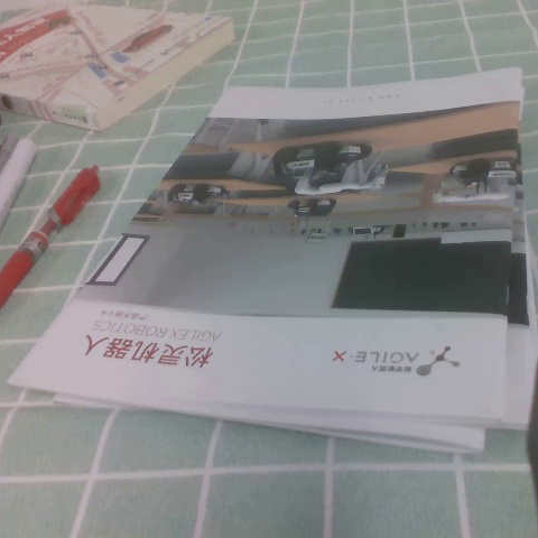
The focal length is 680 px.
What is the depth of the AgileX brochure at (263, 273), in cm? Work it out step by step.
True size ≈ 21.8 cm
Edge pixels: (86, 284), (526, 257)
Apparent size = √((526 - 86)² + (284 - 257)²) = 441 px
Depth = focal length × true size / apparent size = 680 × 21.8 / 441 = 33.6 cm
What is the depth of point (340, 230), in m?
0.355
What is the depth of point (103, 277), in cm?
35.0
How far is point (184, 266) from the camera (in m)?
0.350
